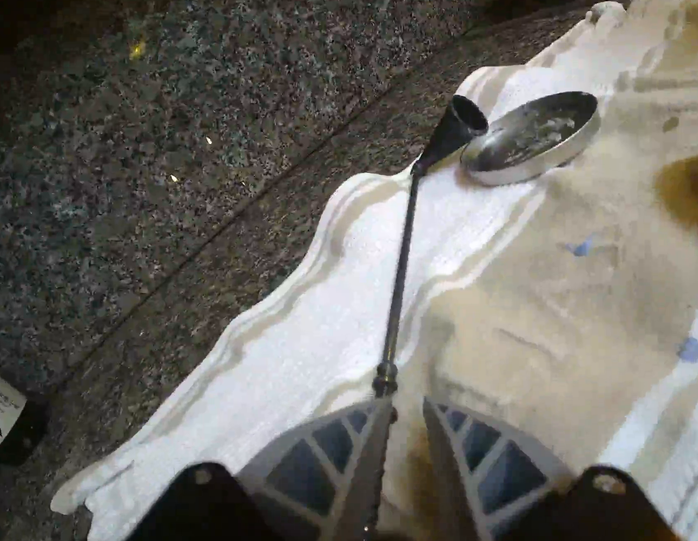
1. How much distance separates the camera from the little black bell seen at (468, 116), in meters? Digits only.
0.237
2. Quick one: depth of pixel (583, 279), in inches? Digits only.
5.0
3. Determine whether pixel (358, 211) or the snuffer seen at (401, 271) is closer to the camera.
snuffer seen at (401, 271)
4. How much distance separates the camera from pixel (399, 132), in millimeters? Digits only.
398
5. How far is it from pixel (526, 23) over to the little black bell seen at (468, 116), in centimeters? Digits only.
37.2
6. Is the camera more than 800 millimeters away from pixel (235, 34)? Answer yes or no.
no
